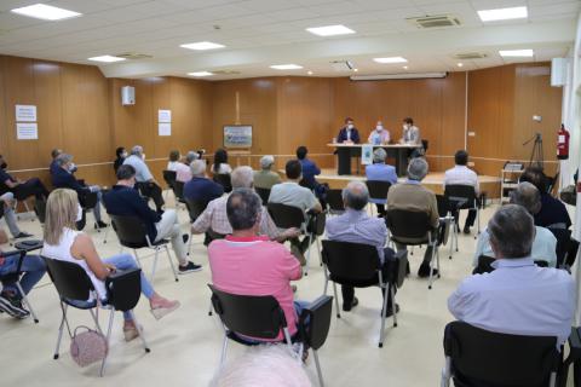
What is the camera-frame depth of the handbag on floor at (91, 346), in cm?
336.5
